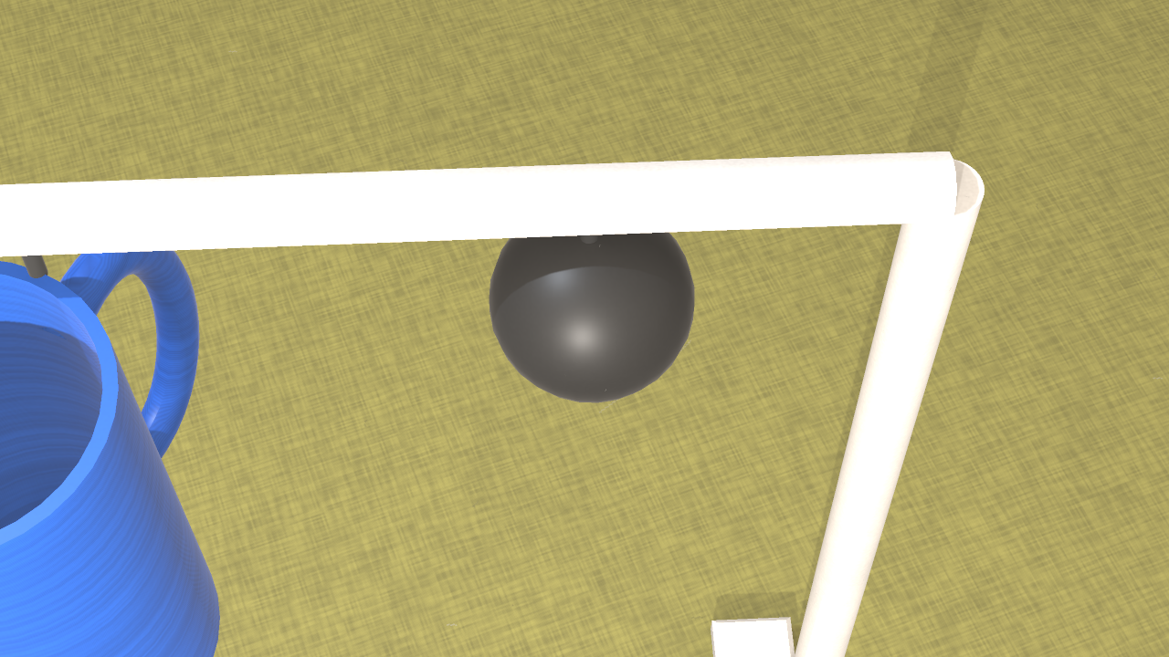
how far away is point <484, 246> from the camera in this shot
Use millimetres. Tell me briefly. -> Somewhere near 838mm.
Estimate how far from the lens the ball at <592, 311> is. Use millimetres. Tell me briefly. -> Around 378mm.
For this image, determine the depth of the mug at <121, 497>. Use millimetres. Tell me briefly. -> 376mm or so.
